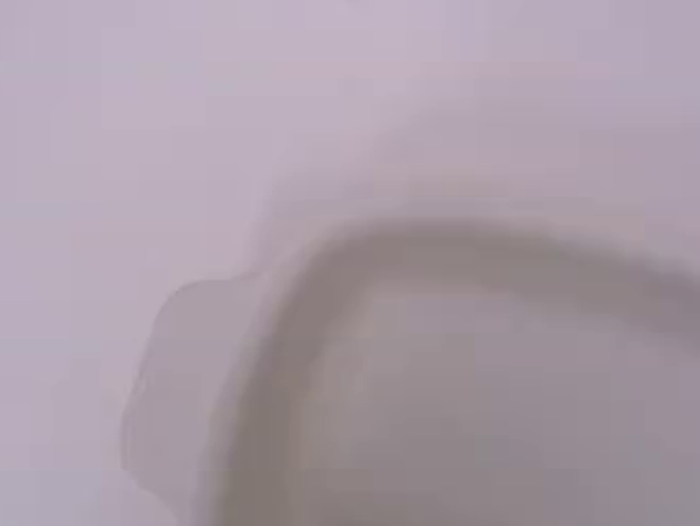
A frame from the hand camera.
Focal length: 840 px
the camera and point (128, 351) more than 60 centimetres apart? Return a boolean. false
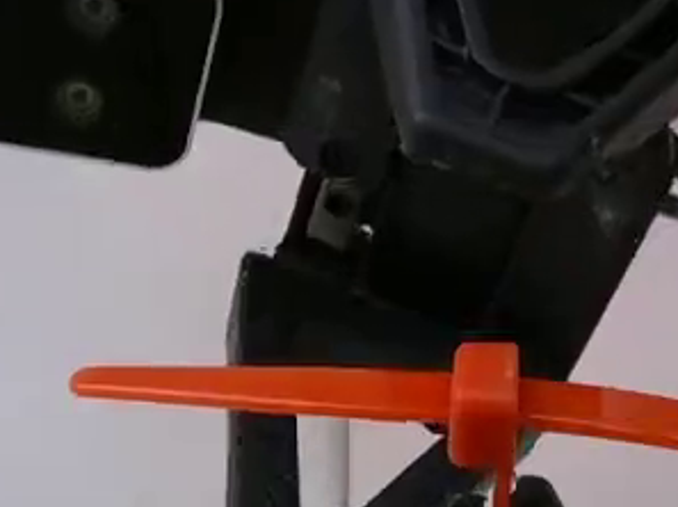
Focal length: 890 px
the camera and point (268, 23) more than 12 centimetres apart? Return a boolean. true
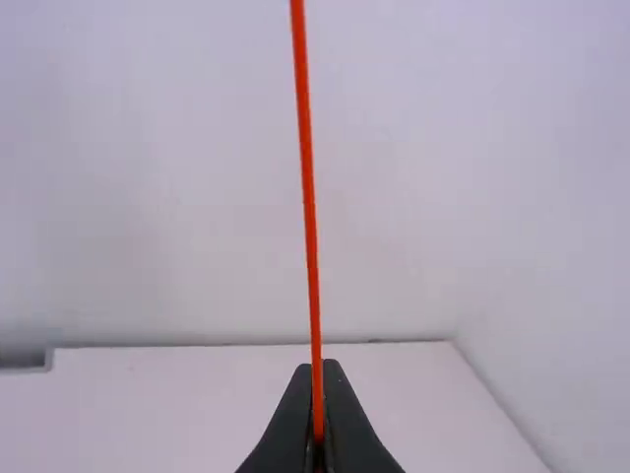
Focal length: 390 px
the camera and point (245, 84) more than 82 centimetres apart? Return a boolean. false
